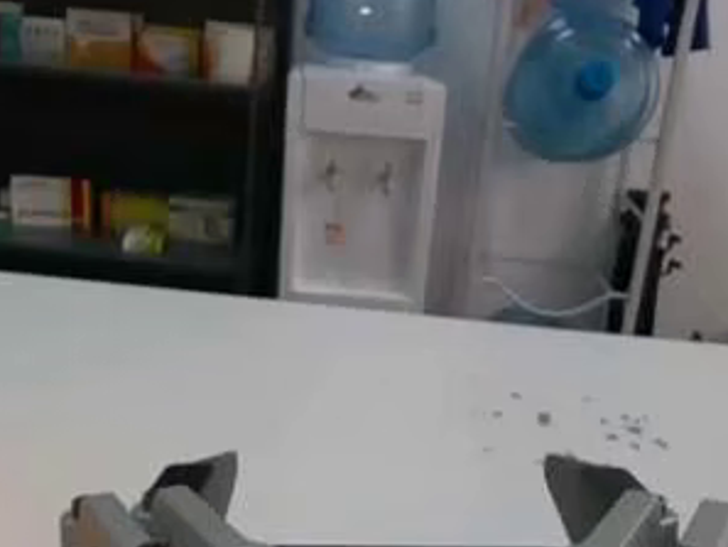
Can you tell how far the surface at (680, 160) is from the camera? Looks like 1.84 metres.
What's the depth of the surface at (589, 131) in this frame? It's roughly 1.44 metres from the lens.
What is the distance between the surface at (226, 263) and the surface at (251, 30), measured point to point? Looks like 0.47 metres.
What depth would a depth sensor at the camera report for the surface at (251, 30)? It's roughly 1.60 metres from the lens.
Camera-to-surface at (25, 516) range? About 0.37 metres.
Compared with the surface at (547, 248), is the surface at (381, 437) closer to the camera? Yes
